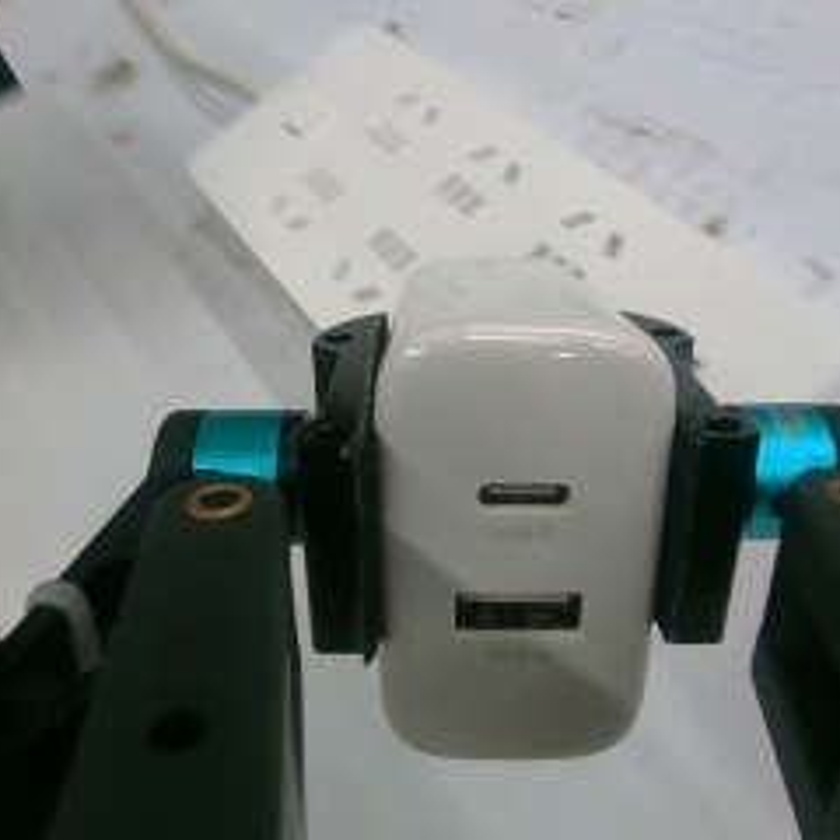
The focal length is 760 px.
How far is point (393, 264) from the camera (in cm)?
21.4
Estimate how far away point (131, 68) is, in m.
0.381
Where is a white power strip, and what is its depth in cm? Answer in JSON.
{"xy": [379, 173], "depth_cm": 23.4}
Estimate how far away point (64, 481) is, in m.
0.259
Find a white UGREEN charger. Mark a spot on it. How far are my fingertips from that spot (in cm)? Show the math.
Where the fingertips would meet: at (493, 463), depth: about 11.2 cm
White UGREEN charger: at (523, 418), depth: about 8.3 cm
Forward = object depth - fingertip depth = 8.3 - 11.2 = -2.9 cm
Right of the fingertips: about 0.1 cm
Down from the fingertips: about -0.7 cm
Straight-line distance = sqrt(forward^2 + right^2 + down^2) = sqrt((-2.9)^2 + 0.1^2 + (-0.7)^2) = 3.0 cm
